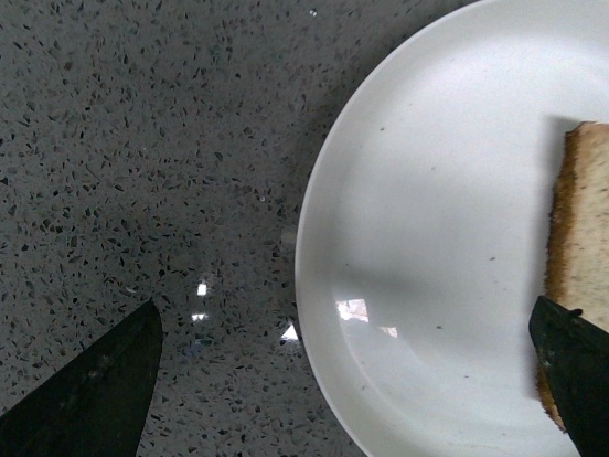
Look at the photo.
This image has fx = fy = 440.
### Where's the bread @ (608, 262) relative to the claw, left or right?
Right.

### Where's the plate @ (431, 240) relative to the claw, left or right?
Right.

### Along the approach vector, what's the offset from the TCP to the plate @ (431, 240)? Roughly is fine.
Around 0.06 meters.

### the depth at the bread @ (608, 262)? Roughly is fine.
Around 0.15 meters.

